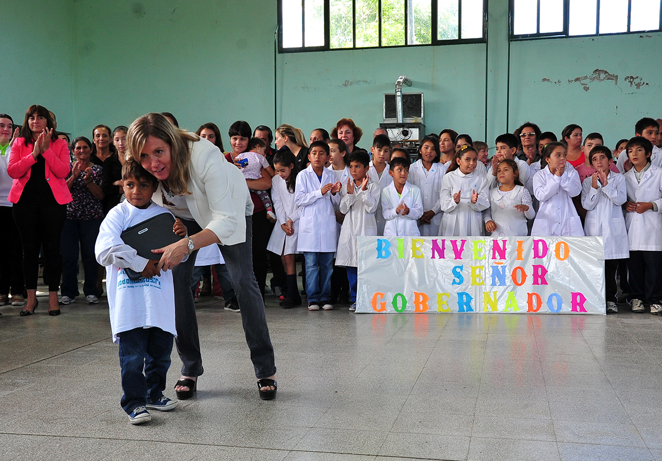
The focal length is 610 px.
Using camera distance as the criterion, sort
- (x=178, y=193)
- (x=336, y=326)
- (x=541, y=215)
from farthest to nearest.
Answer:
(x=541, y=215) > (x=336, y=326) > (x=178, y=193)

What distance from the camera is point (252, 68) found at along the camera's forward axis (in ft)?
38.9

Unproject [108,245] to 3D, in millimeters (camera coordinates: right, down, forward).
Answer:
(-905, 62, 2480)

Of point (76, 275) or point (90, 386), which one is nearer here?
point (90, 386)

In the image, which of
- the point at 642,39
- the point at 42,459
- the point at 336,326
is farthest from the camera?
the point at 642,39

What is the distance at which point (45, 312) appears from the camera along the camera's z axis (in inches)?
212

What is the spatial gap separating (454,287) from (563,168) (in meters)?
1.49

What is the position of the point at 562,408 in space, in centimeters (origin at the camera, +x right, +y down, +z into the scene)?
(102, 78, 269)

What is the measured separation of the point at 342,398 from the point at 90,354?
1.82 m

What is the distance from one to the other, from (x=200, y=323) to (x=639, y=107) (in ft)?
29.1

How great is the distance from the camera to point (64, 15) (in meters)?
12.3

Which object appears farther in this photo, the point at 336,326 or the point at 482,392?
the point at 336,326

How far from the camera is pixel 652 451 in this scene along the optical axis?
7.20ft

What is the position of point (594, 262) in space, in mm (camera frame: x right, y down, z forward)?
(2245, 276, 5195)

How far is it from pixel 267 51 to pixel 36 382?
376 inches

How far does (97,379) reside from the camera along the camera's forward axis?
3.22m

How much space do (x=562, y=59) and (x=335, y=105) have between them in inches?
162

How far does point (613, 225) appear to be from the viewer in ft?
18.0

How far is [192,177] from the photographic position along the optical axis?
2.61m

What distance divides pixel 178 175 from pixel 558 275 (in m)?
3.76

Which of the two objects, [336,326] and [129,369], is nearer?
[129,369]

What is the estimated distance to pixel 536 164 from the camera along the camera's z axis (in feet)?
20.3

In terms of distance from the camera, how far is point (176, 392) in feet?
9.55
